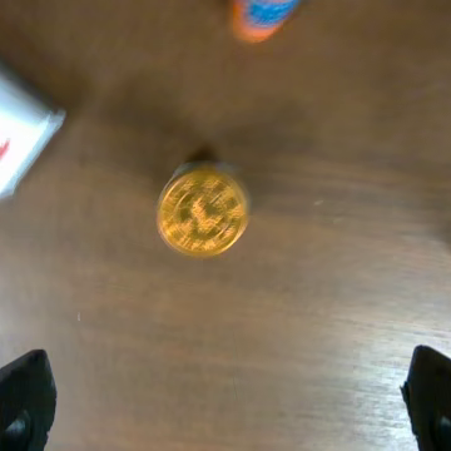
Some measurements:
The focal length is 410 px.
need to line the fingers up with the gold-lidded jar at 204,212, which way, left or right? left
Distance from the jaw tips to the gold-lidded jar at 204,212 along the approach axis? about 92 mm
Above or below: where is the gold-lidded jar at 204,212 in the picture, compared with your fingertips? above
